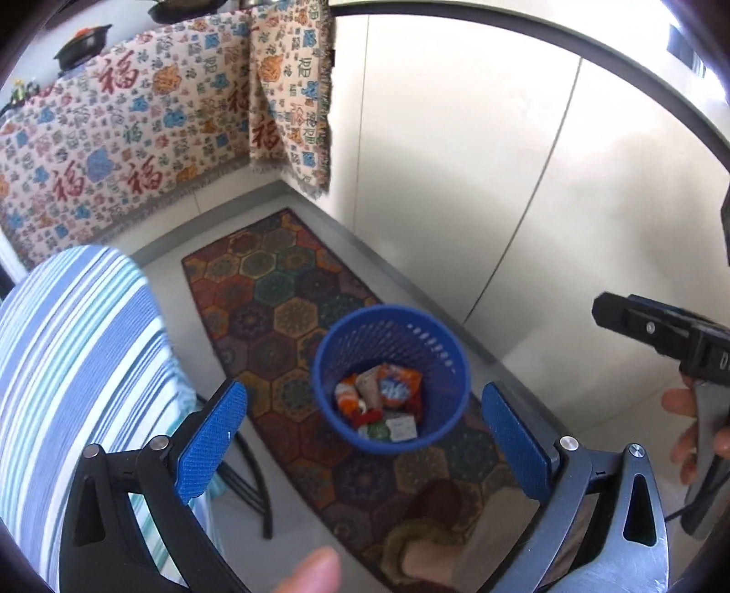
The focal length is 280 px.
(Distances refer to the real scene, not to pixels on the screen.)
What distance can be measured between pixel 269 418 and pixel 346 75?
2.689ft

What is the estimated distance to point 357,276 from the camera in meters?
0.915

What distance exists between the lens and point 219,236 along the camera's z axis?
956 mm

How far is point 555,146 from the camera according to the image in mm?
271

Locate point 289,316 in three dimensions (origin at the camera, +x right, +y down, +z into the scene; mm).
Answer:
(-213, 39, 804)

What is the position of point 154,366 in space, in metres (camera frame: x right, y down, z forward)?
(-0.190, 0.058, 0.203)

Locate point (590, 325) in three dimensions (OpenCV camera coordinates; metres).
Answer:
(0.358, 0.034, 0.336)

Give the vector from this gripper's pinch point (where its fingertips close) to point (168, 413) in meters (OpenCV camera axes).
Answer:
(-0.158, 0.055, 0.047)

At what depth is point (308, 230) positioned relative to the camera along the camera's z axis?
3.481 feet

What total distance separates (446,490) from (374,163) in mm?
750

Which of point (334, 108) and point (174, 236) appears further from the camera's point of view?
point (174, 236)

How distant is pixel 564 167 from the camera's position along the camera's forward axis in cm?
27.7

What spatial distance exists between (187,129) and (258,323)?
63.6 centimetres

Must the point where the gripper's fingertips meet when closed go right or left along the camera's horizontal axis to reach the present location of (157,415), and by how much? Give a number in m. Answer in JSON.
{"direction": "left", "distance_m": 0.169}

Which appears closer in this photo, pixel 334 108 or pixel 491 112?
pixel 491 112

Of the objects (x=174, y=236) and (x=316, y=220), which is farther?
(x=316, y=220)

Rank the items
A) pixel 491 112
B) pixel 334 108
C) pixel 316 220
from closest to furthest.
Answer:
pixel 491 112 < pixel 334 108 < pixel 316 220

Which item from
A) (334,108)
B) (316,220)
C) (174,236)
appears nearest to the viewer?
(334,108)

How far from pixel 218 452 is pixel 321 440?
1.914 ft

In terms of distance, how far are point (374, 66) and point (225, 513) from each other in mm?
1006

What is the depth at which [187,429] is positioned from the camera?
0.067m

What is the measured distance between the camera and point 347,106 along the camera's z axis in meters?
0.532

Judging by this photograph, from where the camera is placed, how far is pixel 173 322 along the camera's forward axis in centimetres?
76.5

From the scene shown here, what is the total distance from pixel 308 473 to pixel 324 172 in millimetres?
763

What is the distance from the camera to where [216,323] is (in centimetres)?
77.5

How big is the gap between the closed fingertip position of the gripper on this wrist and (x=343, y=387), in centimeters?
42.7

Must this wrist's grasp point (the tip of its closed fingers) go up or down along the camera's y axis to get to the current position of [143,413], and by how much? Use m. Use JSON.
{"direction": "down", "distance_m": 0.059}
